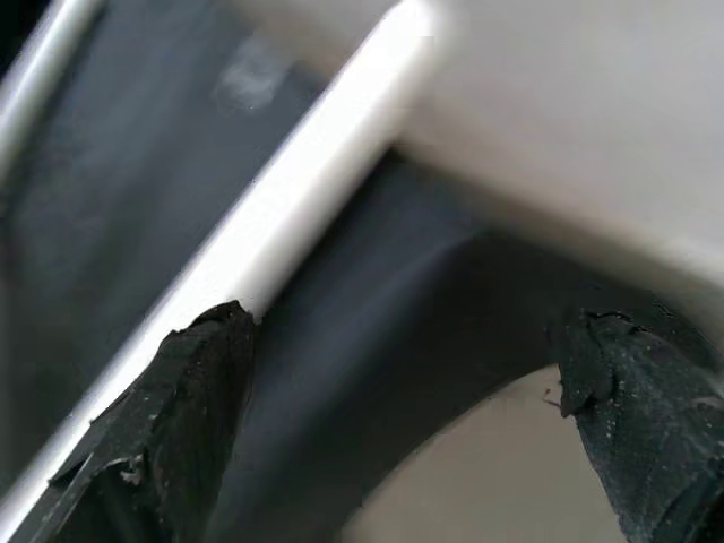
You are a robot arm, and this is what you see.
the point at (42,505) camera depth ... 5.7 centimeters.
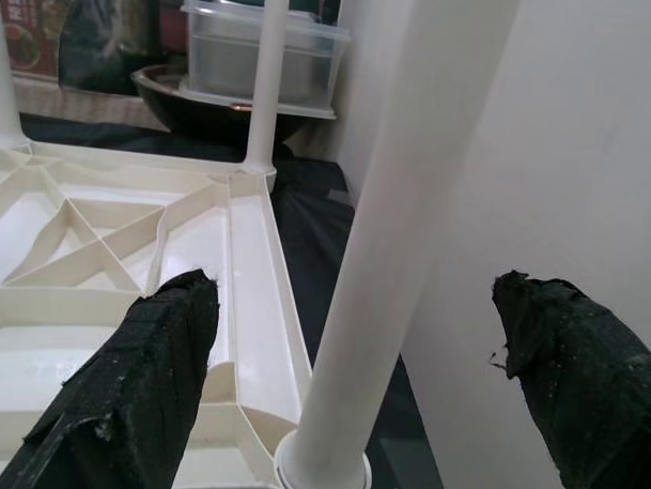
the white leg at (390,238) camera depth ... 15.0 centimeters.
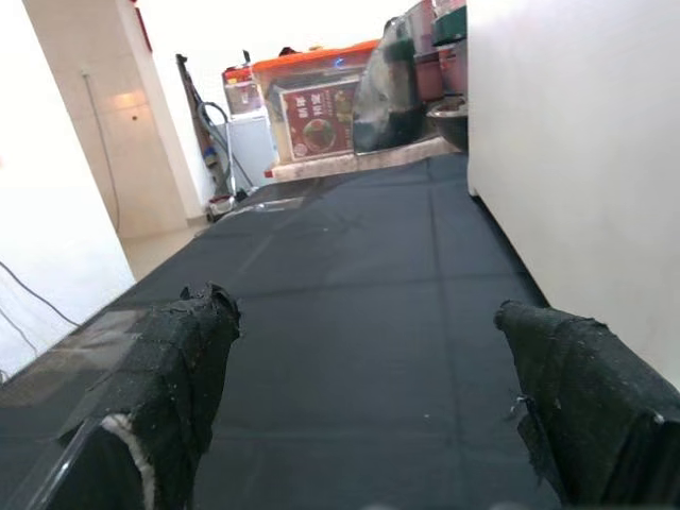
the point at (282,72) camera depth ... 100.4 centimeters.
